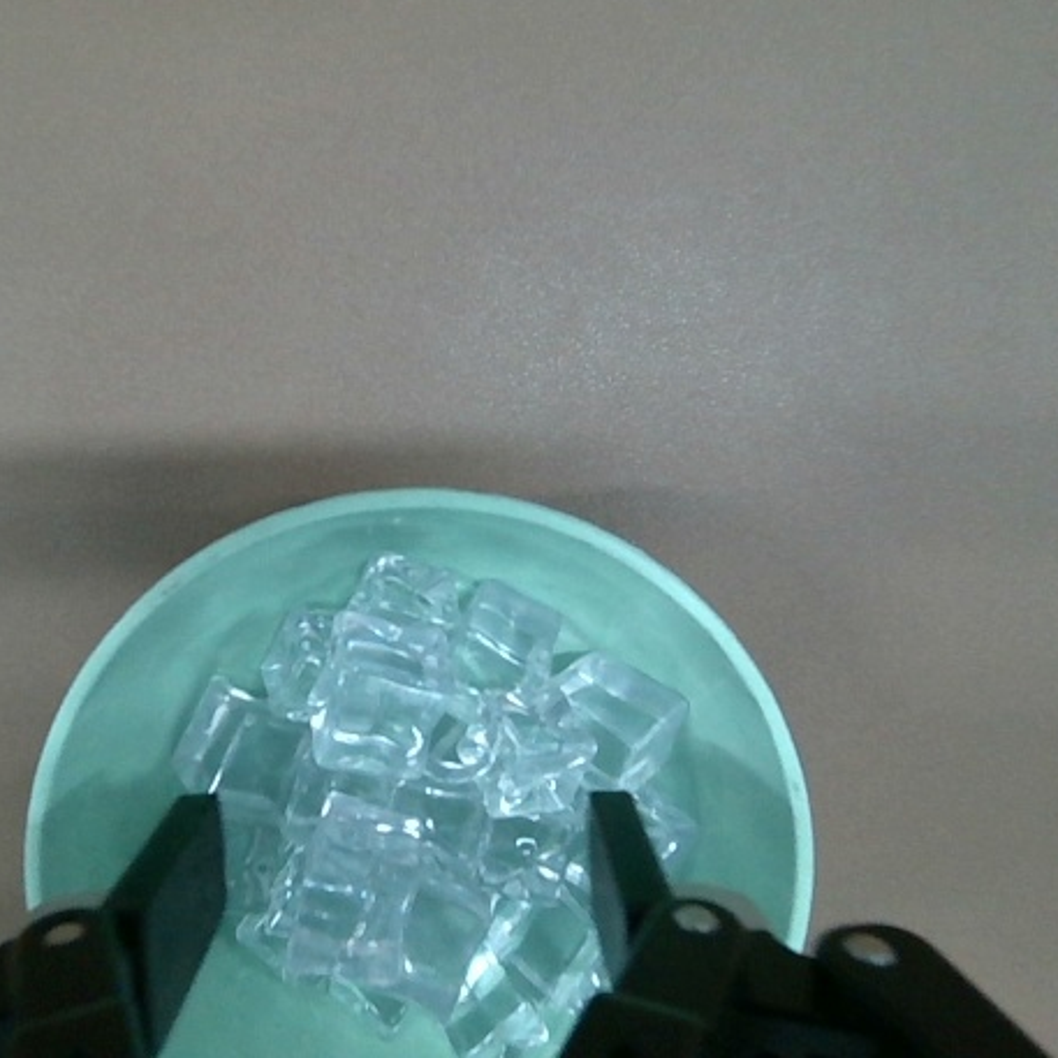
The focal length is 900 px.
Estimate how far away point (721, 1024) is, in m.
0.090
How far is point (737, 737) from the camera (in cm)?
16.1
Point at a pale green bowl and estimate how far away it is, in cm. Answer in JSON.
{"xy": [105, 785], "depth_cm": 16.6}
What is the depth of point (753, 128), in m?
0.193
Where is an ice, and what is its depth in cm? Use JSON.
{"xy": [626, 709], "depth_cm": 17.8}
